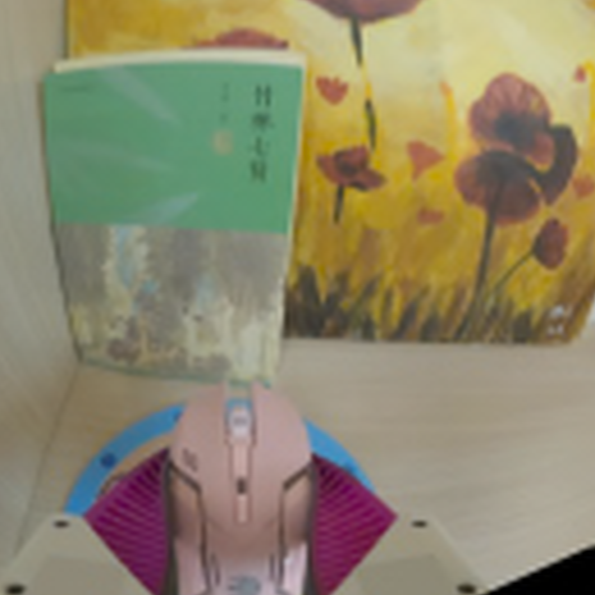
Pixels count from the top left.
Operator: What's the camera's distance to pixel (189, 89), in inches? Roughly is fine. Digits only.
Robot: 8
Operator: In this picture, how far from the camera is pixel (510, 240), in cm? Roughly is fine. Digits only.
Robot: 30
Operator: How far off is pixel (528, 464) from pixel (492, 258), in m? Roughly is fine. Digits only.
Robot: 0.18
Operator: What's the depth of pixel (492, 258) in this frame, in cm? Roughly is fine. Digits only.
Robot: 31
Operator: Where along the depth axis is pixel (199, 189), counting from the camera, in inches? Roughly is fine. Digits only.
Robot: 9
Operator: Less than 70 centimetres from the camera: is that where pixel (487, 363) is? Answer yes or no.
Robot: yes
